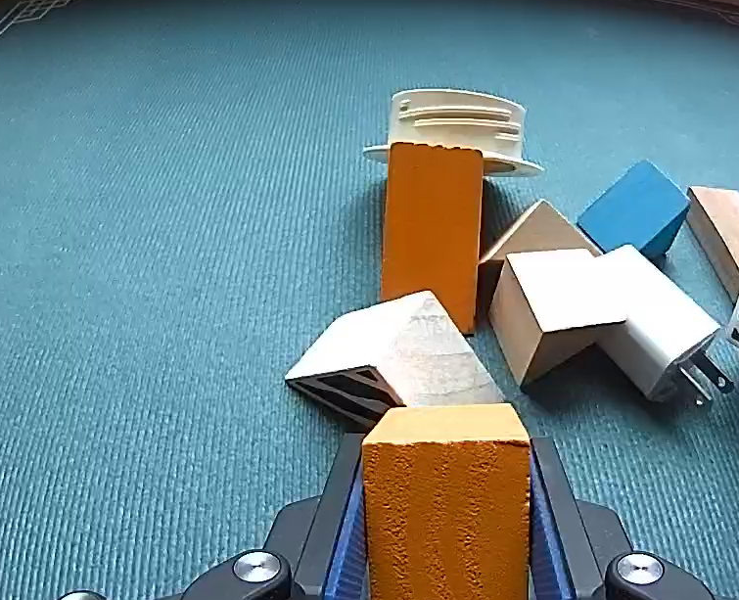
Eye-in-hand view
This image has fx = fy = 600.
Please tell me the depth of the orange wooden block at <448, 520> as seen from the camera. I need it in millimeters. 108 mm.
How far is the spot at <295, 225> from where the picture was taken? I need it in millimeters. 237 mm.
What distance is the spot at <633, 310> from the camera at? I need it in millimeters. 177 mm.
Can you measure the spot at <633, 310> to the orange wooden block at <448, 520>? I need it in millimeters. 104 mm.
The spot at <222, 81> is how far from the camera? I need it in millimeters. 321 mm.
